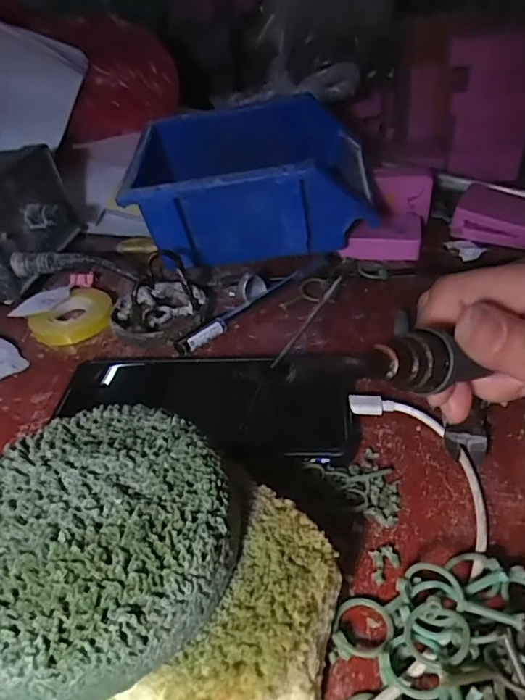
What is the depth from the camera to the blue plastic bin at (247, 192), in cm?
39.6
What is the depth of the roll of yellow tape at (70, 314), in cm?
36.4
